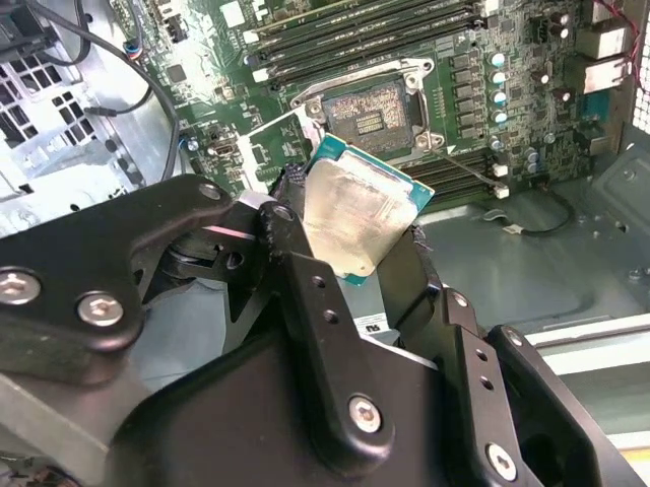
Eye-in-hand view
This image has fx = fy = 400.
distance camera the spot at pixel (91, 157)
23.9 cm
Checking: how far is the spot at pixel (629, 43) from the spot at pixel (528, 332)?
18.3 cm
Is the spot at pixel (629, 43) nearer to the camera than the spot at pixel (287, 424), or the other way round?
the spot at pixel (287, 424)
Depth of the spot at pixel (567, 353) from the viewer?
20.8 cm
